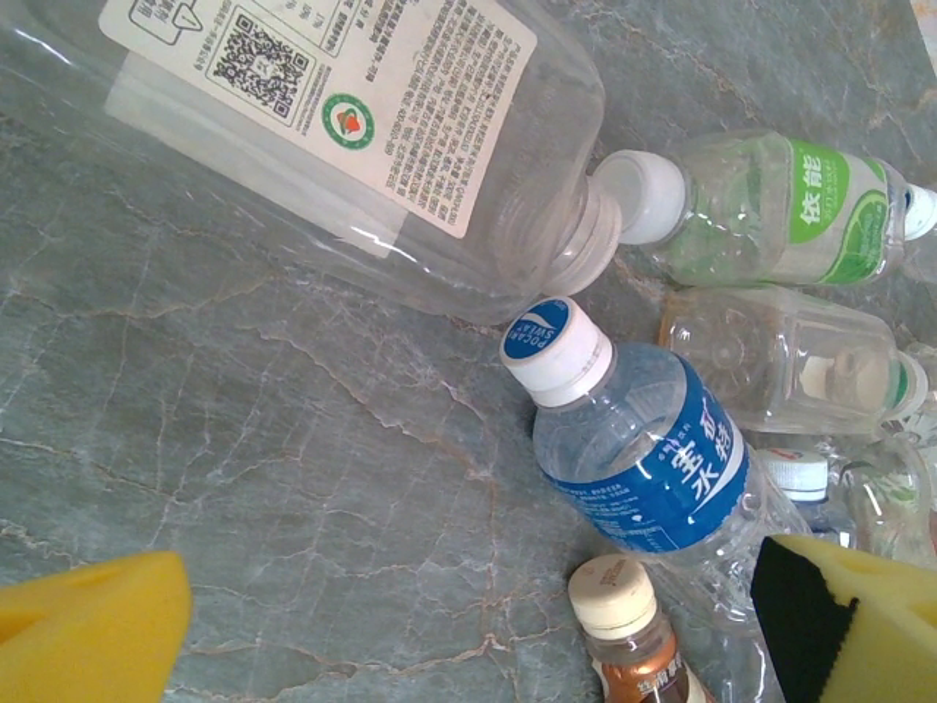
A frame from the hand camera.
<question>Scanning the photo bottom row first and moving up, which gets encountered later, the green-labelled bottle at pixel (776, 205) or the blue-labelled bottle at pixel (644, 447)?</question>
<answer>the green-labelled bottle</answer>
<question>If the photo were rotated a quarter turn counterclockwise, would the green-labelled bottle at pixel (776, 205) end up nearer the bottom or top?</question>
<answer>top</answer>
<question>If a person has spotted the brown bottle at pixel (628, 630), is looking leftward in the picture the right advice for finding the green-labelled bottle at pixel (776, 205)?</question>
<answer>no</answer>
